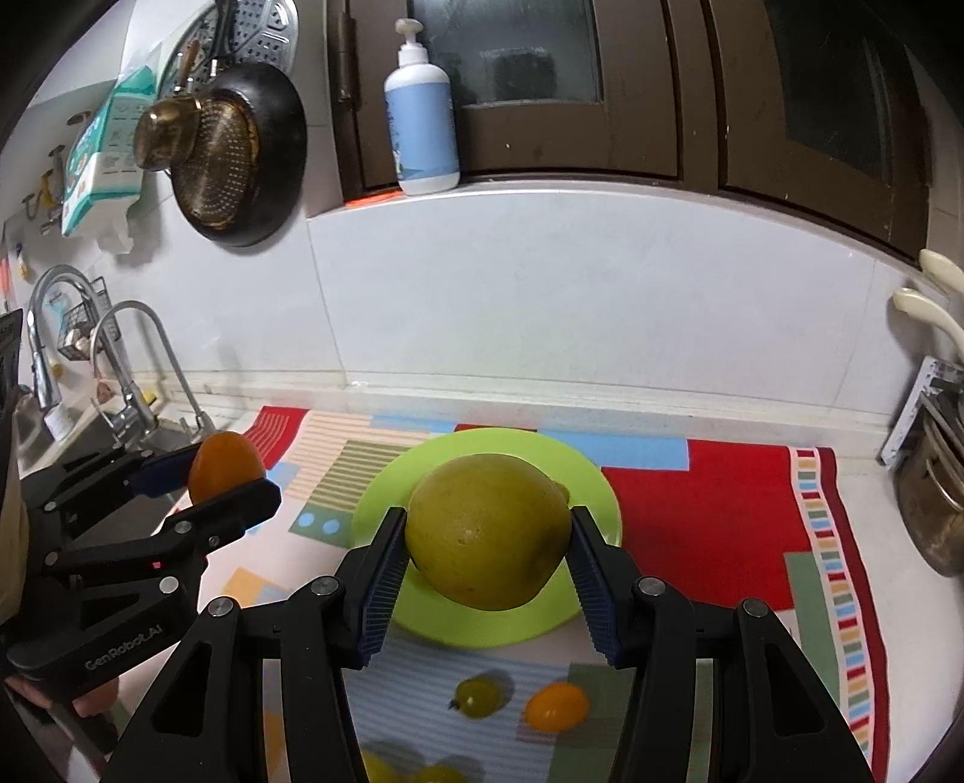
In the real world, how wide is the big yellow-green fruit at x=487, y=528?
4.7 centimeters.
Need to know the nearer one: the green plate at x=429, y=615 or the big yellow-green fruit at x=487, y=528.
The big yellow-green fruit.
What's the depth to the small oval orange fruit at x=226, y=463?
12.1 centimeters.
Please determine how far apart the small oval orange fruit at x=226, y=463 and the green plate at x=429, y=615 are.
17.0 centimeters.
